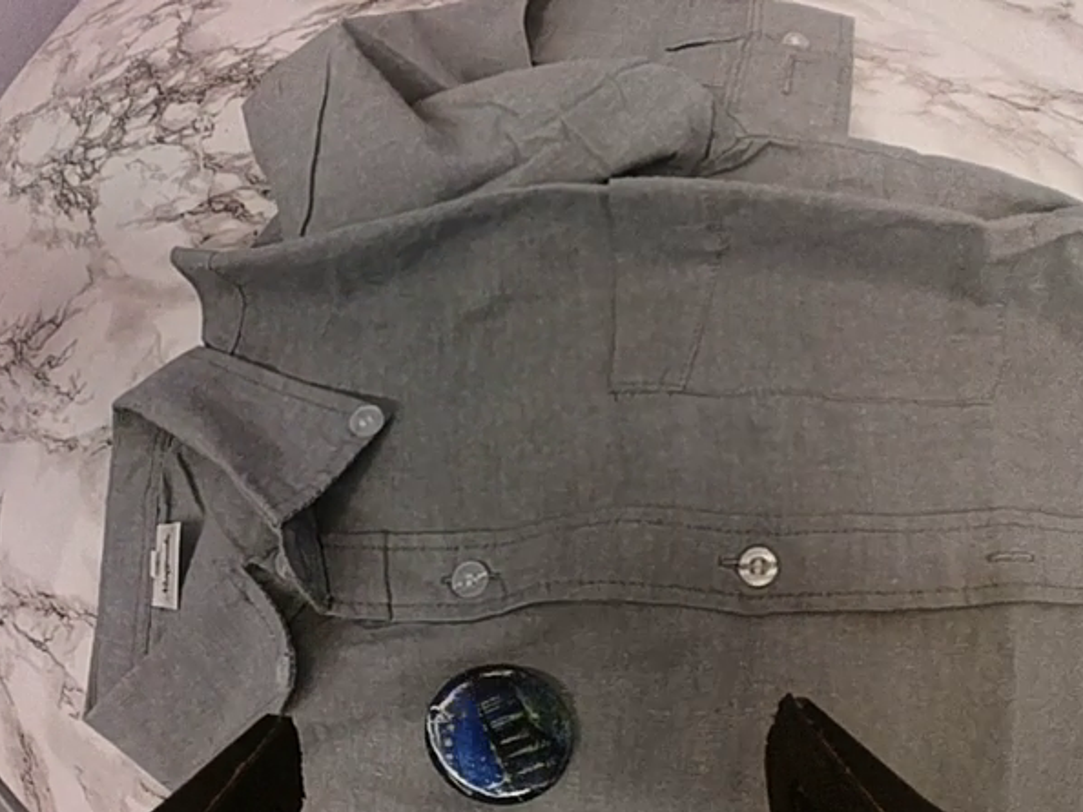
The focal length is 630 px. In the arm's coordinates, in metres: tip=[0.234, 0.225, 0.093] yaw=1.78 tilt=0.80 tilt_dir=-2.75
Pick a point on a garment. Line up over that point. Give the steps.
Garment: pixel (587, 323)
Going straight down, the gripper lands at: (581, 702)
Offset right in the picture: about 0.007 m
Offset up in the picture: about 0.119 m
Picture right, in the arm's axes = (cos(yaw), sin(yaw)) = (cos(1.78), sin(1.78)) = (-0.208, 0.978)
Picture up, in the arm's axes = (-sin(yaw), cos(yaw)) = (-0.978, -0.208)
Move = offset right * picture right + offset up * picture up = 0.007 * (-0.208, 0.978) + 0.119 * (-0.978, -0.208) = (-0.118, -0.018) m
New position = tip + move = (0.234, 0.225) + (-0.118, -0.018) = (0.116, 0.207) m
Length of the move = sqrt((-0.118)^2 + (-0.018)^2) = 0.119 m
Lined up before the move (within 0.02 m)? 0.119 >= 0.02, so no
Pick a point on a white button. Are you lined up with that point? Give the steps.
White button: pixel (759, 566)
Going straight down, the gripper lands at: (581, 702)
Offset right in the picture: about 0.054 m
Offset up in the picture: about 0.037 m
Picture right, in the arm's axes = (cos(yaw), sin(yaw)) = (cos(1.78), sin(1.78)) = (-0.208, 0.978)
Picture up, in the arm's axes = (-sin(yaw), cos(yaw)) = (-0.978, -0.208)
Move = offset right * picture right + offset up * picture up = 0.054 * (-0.208, 0.978) + 0.037 * (-0.978, -0.208) = (-0.047, 0.045) m
New position = tip + move = (0.234, 0.225) + (-0.047, 0.045) = (0.187, 0.270) m
Length of the move = sqrt((-0.047)^2 + 0.045^2) = 0.065 m
Lined up (within 0.02 m)? 0.065 >= 0.02, so no
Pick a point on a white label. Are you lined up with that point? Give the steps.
White label: pixel (166, 555)
Going straight down, the gripper lands at: (581, 702)
Offset right in the picture: about -0.153 m
Offset up in the picture: about 0.044 m
Picture right, in the arm's axes = (cos(yaw), sin(yaw)) = (cos(1.78), sin(1.78)) = (-0.208, 0.978)
Picture up, in the arm's axes = (-sin(yaw), cos(yaw)) = (-0.978, -0.208)
Move = offset right * picture right + offset up * picture up = -0.153 * (-0.208, 0.978) + 0.044 * (-0.978, -0.208) = (-0.011, -0.159) m
New position = tip + move = (0.234, 0.225) + (-0.011, -0.159) = (0.223, 0.066) m
Length of the move = sqrt((-0.011)^2 + (-0.159)^2) = 0.159 m
Lined up (within 0.02 m)? 0.159 >= 0.02, so no
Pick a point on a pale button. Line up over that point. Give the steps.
Pale button: pixel (365, 420)
Going straight down, the gripper lands at: (581, 702)
Offset right in the picture: about -0.067 m
Offset up in the picture: about 0.089 m
Picture right, in the arm's axes = (cos(yaw), sin(yaw)) = (cos(1.78), sin(1.78)) = (-0.208, 0.978)
Picture up, in the arm's axes = (-sin(yaw), cos(yaw)) = (-0.978, -0.208)
Move = offset right * picture right + offset up * picture up = -0.067 * (-0.208, 0.978) + 0.089 * (-0.978, -0.208) = (-0.073, -0.084) m
New position = tip + move = (0.234, 0.225) + (-0.073, -0.084) = (0.161, 0.141) m
Length of the move = sqrt((-0.073)^2 + (-0.084)^2) = 0.111 m
Lined up before the move (within 0.02 m)? 0.111 >= 0.02, so no
